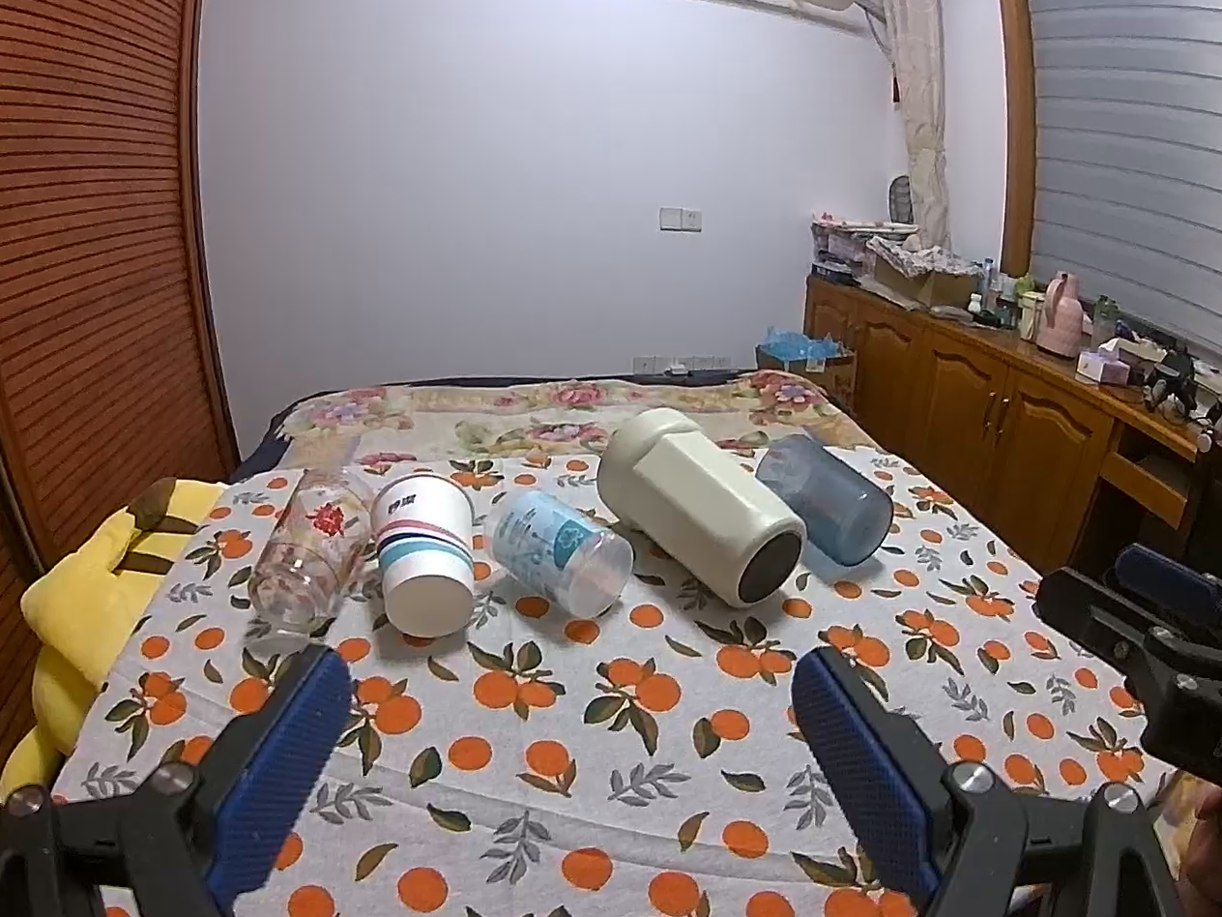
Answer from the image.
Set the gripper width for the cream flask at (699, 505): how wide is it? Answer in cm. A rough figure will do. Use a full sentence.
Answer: A gripper closing on the cream flask at (699, 505) needs an opening of about 8 cm.
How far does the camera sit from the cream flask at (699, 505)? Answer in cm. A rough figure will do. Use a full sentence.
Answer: The cream flask at (699, 505) lies at roughly 35 cm from the camera.
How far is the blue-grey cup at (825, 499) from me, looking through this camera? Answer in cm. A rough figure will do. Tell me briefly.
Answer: The depth of the blue-grey cup at (825, 499) is 40 cm.
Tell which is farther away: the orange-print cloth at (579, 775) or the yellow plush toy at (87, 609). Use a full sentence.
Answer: In this photo, of the orange-print cloth at (579, 775) and the yellow plush toy at (87, 609), the more distant one is the yellow plush toy.
